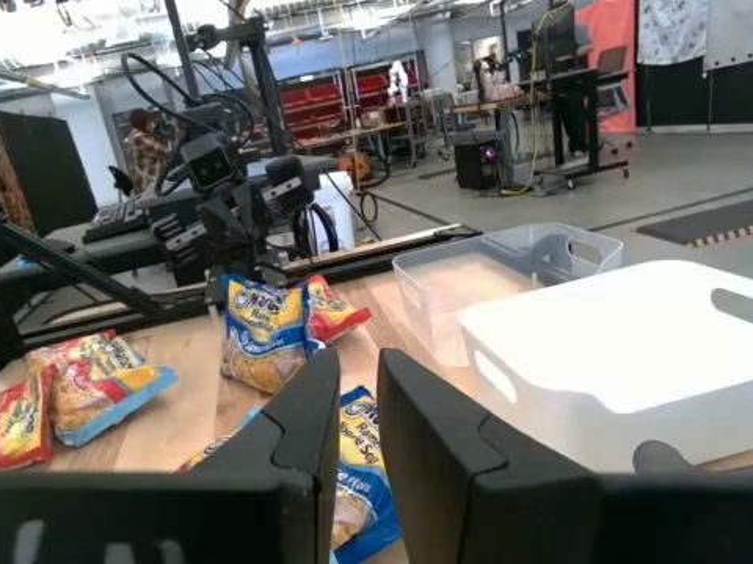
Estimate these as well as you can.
Is more or less of the white bin at column 643, row 353 found on the photo's left half than on its right half? Answer: less
If the camera were rotated 180 degrees about its viewing axis, would the blue-trimmed Maruchan packet at column 267, row 345 appear to the left of the gripper? Answer: no
